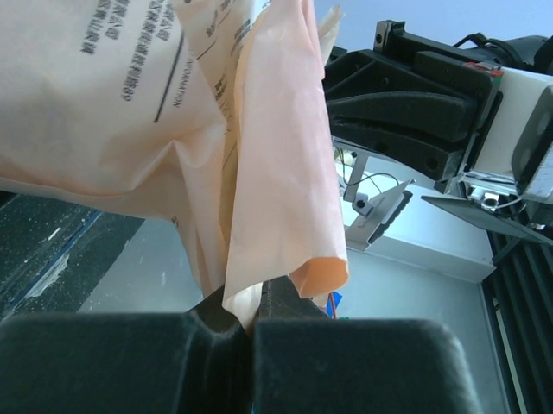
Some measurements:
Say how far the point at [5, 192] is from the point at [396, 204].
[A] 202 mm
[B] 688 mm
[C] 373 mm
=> [B] 688 mm
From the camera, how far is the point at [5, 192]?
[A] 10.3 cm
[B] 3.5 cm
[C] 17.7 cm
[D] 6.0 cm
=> [C] 17.7 cm
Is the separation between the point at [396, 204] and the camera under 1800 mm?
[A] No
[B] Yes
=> [B] Yes
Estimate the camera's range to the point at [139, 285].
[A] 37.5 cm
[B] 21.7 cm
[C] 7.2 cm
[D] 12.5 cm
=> [A] 37.5 cm
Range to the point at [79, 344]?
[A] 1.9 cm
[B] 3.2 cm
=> [B] 3.2 cm
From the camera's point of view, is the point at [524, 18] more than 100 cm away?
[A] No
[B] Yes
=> [A] No
